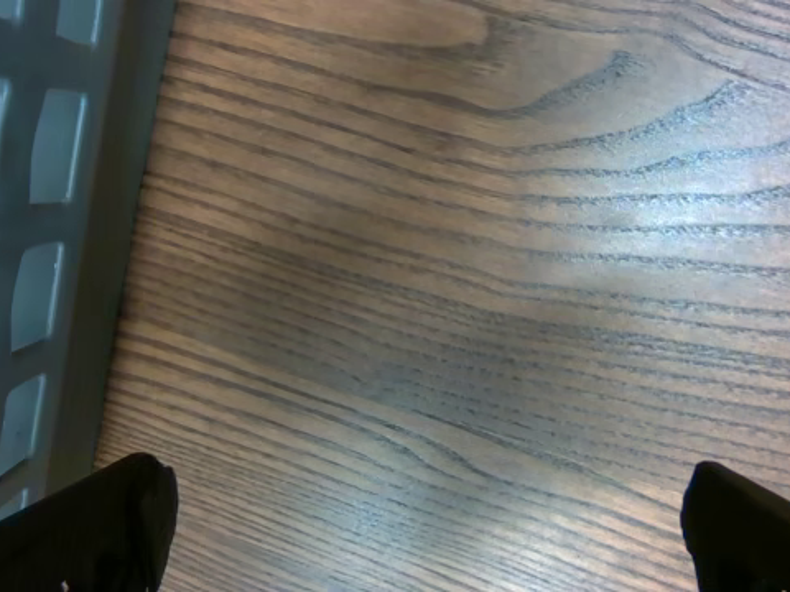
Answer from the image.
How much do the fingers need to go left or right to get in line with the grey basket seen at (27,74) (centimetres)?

7.7 left

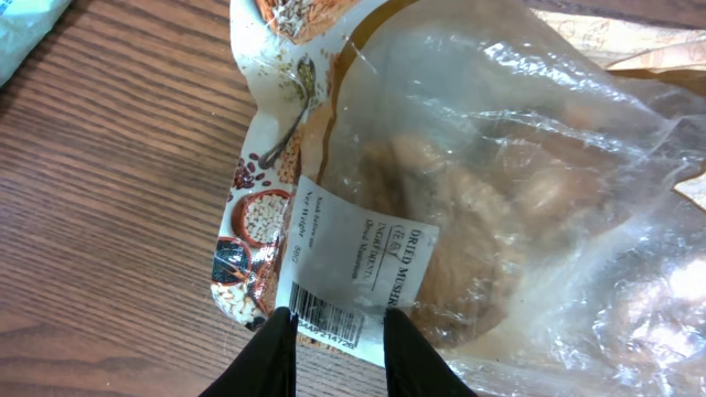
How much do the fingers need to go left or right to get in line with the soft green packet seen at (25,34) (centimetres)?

10.3 left

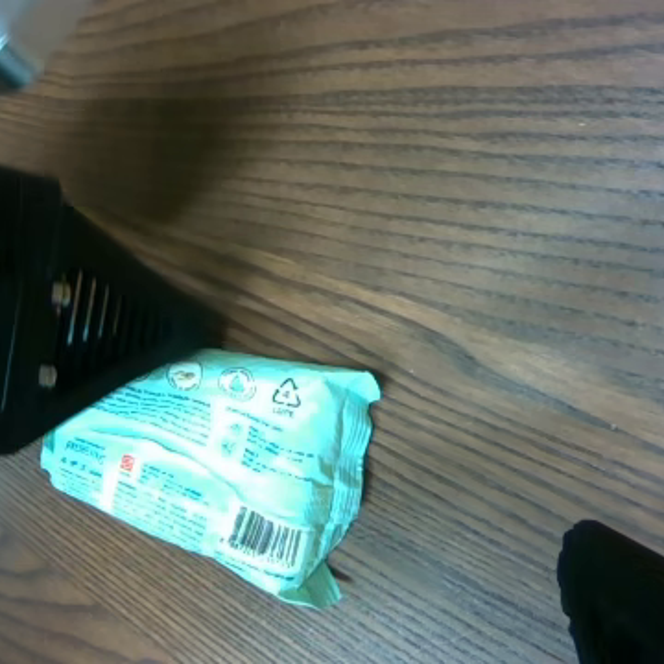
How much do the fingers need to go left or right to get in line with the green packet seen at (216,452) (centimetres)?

1.9 left

